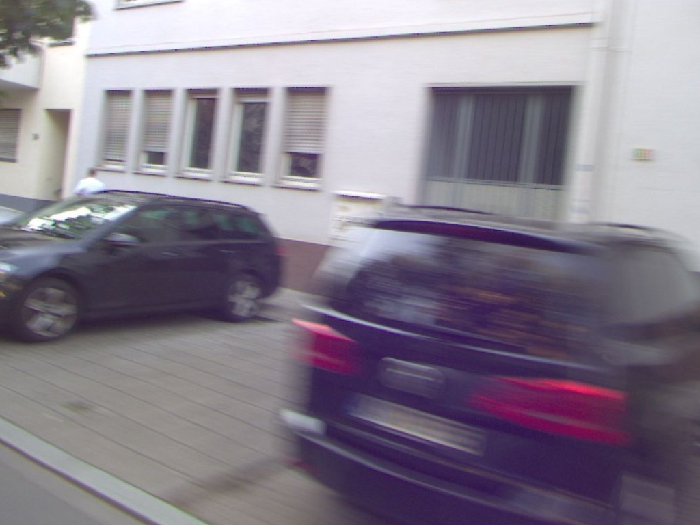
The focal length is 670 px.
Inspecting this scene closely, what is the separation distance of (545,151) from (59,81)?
38.0 feet

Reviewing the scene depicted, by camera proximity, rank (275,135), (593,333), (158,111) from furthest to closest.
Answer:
(158,111)
(275,135)
(593,333)

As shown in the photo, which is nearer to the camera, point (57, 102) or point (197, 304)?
point (197, 304)

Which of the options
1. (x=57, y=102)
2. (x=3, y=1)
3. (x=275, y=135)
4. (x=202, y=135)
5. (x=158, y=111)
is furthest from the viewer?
(x=202, y=135)

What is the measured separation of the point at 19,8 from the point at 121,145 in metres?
7.03

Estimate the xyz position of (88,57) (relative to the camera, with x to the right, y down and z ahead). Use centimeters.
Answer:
(-598, -453, 1553)

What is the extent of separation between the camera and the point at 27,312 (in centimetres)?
637

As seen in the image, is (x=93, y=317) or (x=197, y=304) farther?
(x=197, y=304)

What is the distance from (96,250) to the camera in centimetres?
699

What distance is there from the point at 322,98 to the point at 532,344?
9242 mm

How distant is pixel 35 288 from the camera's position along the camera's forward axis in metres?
6.42

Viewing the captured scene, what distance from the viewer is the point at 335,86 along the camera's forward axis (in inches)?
448

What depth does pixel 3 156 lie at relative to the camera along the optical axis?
1797 centimetres

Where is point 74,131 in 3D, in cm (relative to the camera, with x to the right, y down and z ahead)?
(-642, -295, 1589)

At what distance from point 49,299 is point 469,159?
7.73 m

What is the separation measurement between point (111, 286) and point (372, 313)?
15.0ft

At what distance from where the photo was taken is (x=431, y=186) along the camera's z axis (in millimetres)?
10473

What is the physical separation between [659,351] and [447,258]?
1.22m

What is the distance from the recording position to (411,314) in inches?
135

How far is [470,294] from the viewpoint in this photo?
3.44 metres

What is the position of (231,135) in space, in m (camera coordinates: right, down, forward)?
(-2.27, -2.35, 12.98)

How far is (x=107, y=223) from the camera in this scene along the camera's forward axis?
8687mm
